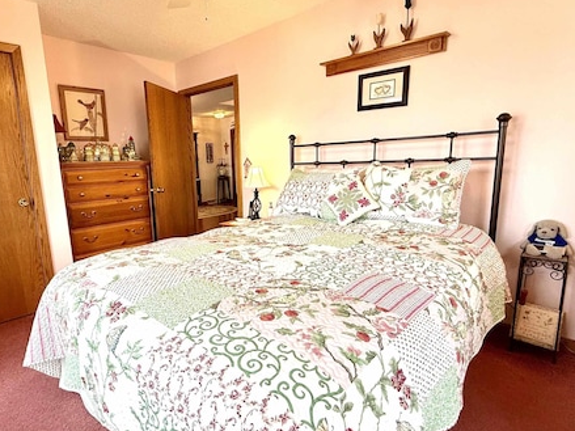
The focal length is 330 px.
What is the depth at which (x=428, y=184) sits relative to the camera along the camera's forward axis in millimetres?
2169

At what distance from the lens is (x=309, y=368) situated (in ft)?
2.43

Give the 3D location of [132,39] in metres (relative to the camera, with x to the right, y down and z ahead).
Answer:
(-1.55, -1.73, 3.14)

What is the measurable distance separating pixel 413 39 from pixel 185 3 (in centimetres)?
154

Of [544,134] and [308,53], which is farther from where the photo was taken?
[308,53]

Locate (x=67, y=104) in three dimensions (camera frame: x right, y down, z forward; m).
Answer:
(-2.19, -1.10, 3.04)

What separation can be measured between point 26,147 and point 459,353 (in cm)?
298

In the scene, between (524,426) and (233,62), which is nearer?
(524,426)

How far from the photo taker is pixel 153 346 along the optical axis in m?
0.88

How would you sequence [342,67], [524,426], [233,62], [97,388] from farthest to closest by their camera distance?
[233,62] → [342,67] → [524,426] → [97,388]

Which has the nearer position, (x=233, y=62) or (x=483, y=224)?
(x=483, y=224)

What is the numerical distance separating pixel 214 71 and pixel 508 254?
3179 mm

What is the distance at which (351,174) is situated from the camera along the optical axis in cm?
241

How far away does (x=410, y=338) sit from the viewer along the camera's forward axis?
998mm

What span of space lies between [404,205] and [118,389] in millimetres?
1837

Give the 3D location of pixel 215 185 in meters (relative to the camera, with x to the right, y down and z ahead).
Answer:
(-1.92, -0.76, 8.44)

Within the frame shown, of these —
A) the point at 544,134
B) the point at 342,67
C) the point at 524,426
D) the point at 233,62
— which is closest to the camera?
the point at 524,426

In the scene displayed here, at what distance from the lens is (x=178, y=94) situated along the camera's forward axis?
3.90 m

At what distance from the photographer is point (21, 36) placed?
2246 mm

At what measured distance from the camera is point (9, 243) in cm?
228

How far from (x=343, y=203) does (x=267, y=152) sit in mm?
1390

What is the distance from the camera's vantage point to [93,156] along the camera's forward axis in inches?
121

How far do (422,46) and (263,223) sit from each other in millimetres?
1618
